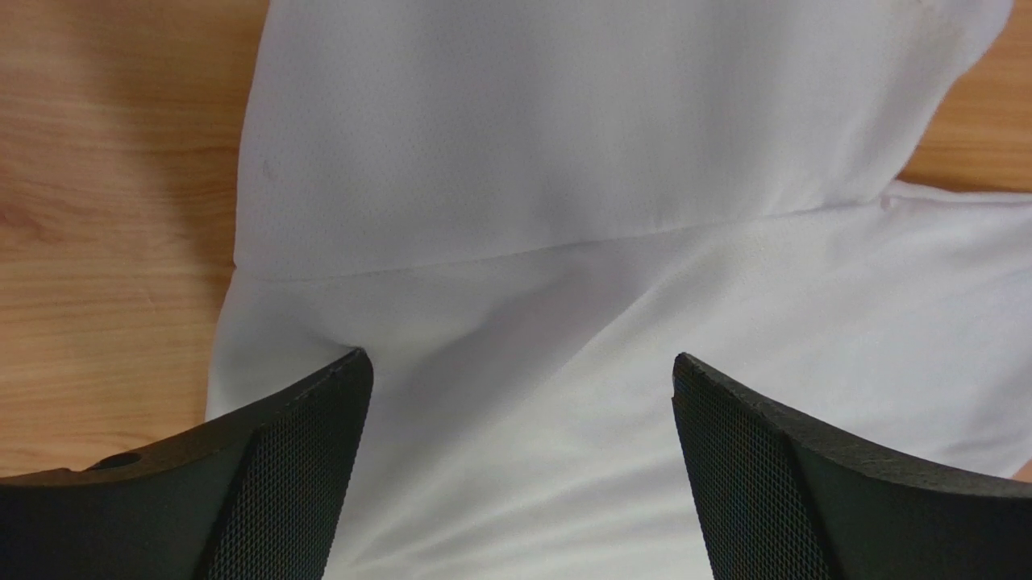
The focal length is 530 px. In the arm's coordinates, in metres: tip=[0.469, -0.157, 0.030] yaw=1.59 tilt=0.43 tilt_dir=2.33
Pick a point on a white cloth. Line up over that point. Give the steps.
White cloth: at (571, 192)
Going straight down, the gripper lands at: (509, 340)
Gap right in the picture ≈ 0.019 m
Gap up in the picture ≈ 0.044 m
Picture right, in the arm's axes = (cos(yaw), sin(yaw)) = (cos(1.59), sin(1.59)) = (-0.019, 1.000)
Picture up, in the arm's axes = (-sin(yaw), cos(yaw)) = (-1.000, -0.019)
Move = gap right × picture right + gap up × picture up = 0.019 × (-0.019, 1.000) + 0.044 × (-1.000, -0.019) = (-0.044, 0.018) m
New position = tip + move = (0.469, -0.157) + (-0.044, 0.018) = (0.425, -0.139) m
Distance to move = √((-0.044)² + 0.018²) = 0.048 m
Already lined up (within 0.02 m)? 0.048 ≥ 0.02, so no
